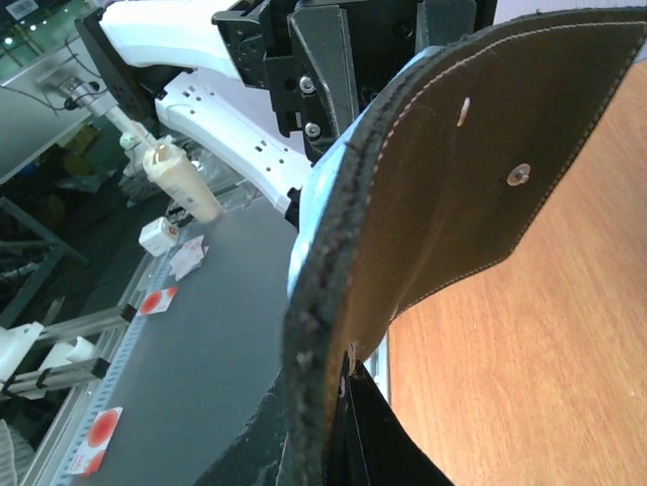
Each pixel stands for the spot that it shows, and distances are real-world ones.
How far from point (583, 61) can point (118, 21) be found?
1.356 ft

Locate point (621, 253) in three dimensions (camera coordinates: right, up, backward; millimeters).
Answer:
(296, -13, -387)

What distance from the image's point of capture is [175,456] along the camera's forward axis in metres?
0.486

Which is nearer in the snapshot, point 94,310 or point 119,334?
point 119,334

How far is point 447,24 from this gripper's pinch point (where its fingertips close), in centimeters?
13.0

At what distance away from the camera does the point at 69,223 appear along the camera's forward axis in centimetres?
451.9

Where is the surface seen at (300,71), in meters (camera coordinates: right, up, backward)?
(-0.008, 0.072, -0.168)

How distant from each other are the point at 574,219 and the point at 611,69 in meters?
0.386

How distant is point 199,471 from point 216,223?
509 millimetres

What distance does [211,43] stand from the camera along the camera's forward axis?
12.54 inches

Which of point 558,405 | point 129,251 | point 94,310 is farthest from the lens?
point 129,251

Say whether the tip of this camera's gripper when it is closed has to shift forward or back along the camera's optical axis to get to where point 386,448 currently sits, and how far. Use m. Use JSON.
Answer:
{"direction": "back", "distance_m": 0.040}

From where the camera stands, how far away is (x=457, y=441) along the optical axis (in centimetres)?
34.6

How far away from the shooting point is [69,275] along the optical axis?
3.457 m

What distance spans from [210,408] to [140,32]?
435 mm

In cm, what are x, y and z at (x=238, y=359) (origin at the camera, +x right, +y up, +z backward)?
(-11.4, -16.4, -54.6)

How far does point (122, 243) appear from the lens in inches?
131.53

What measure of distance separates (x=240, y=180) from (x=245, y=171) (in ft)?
1.466

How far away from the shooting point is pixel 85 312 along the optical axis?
2.816 m

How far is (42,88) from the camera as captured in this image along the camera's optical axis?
758 mm

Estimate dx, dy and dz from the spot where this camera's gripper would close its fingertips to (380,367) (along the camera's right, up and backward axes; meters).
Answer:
(0.065, -0.105, -0.339)

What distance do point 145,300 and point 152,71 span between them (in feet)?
1.587

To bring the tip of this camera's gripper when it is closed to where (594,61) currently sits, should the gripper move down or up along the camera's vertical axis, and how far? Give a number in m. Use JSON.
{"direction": "up", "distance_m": 0.083}

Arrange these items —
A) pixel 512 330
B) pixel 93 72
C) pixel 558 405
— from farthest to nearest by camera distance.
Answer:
pixel 93 72, pixel 512 330, pixel 558 405

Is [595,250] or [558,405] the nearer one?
[558,405]

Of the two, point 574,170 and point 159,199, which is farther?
point 159,199

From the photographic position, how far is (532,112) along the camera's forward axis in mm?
115
